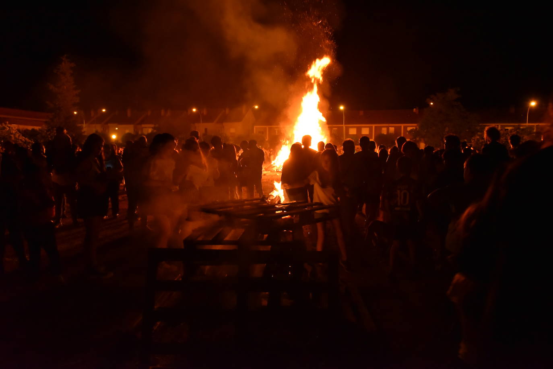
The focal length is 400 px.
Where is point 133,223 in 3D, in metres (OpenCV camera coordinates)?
(-3.37, 0.92, 9.48)

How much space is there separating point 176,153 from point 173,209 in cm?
95

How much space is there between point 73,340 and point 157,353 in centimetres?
113

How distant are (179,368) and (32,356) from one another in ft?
4.67

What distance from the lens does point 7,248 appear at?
313 inches

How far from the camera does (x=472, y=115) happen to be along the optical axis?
169 ft

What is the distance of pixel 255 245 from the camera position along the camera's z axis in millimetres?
4180

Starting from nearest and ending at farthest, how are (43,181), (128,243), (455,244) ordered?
(455,244)
(43,181)
(128,243)

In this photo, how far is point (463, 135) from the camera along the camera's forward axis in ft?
168

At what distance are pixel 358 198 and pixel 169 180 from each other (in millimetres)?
4113

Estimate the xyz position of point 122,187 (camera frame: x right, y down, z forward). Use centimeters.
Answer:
(-716, 15, 1873)

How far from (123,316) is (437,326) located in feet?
11.4

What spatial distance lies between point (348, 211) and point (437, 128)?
48.4 m

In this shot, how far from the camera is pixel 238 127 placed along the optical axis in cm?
6388

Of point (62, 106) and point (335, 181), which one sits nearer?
point (335, 181)

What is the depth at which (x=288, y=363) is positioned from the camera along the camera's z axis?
349cm

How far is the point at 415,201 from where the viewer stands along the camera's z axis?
20.1 ft

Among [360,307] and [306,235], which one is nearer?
[360,307]

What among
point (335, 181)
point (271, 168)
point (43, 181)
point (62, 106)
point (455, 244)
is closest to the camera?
point (455, 244)

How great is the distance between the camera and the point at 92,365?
3500 millimetres

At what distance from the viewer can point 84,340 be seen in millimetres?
3975

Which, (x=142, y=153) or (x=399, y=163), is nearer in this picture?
(x=399, y=163)

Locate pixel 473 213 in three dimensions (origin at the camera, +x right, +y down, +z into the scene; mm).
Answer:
(1067, 154, 2184)
